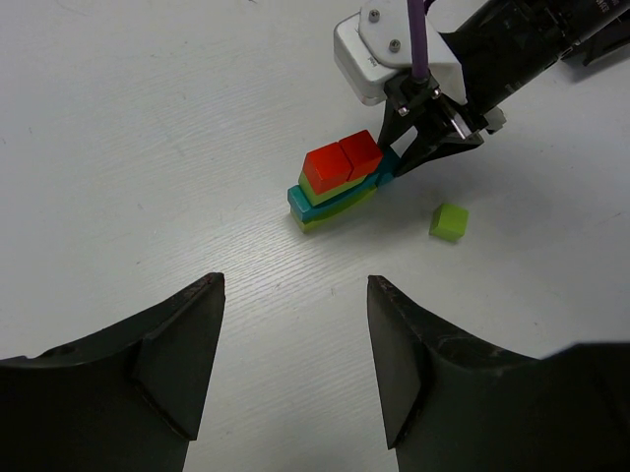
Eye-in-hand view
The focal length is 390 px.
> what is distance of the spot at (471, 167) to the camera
38.8 cm
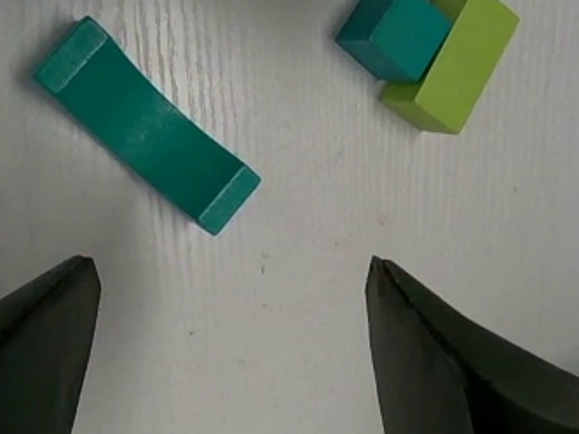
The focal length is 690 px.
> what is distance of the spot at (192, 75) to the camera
23.2 cm
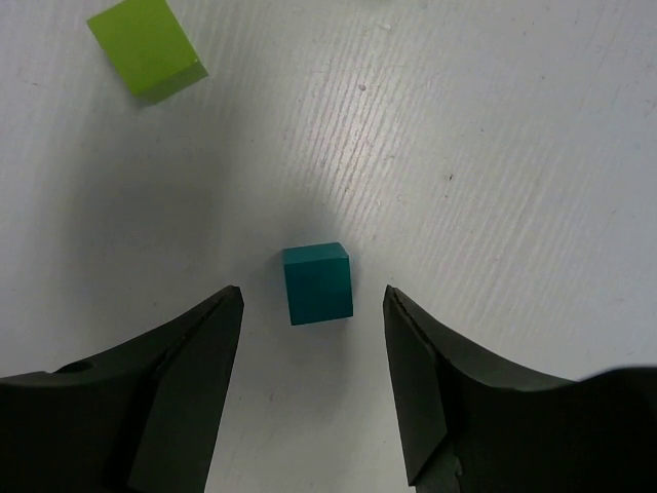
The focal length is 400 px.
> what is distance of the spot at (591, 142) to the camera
18.2 cm
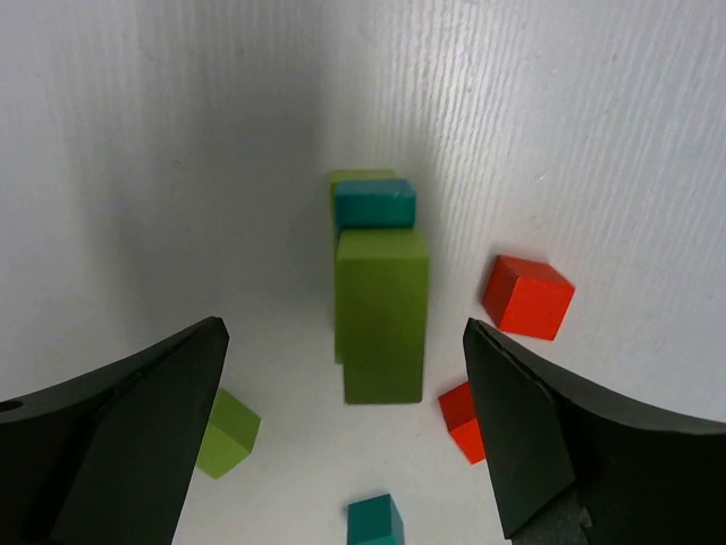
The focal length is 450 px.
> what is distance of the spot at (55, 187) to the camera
17.8 cm
